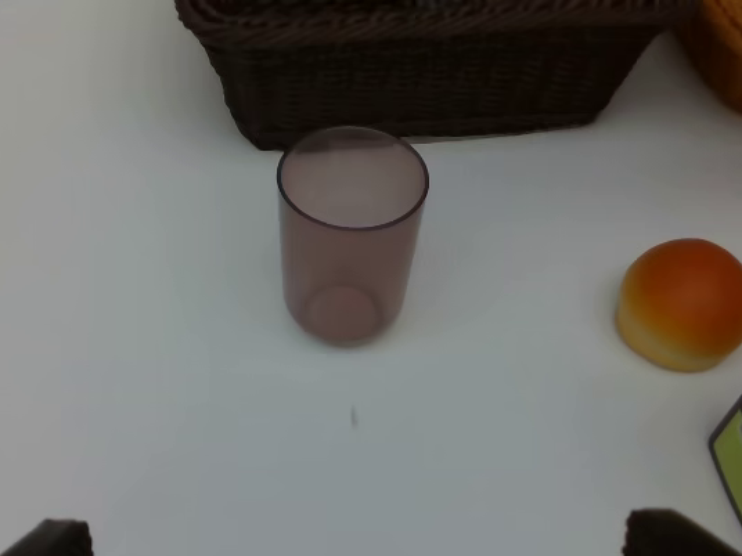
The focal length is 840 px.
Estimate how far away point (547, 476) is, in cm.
39.5
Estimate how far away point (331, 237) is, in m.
0.356
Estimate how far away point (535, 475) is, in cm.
39.5
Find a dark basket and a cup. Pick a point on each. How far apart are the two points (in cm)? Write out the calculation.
Dark basket: at (404, 68), depth ≈ 47.5 cm
Cup: at (352, 183), depth ≈ 39.8 cm
Gap in the image plane ≈ 8.4 cm
Depth gap = 47.5 − 39.8 = 7.7 cm
Total distance = √(gap in the image plane² + depth gap²) = √(8.4² + 7.7²) = 11.4 cm
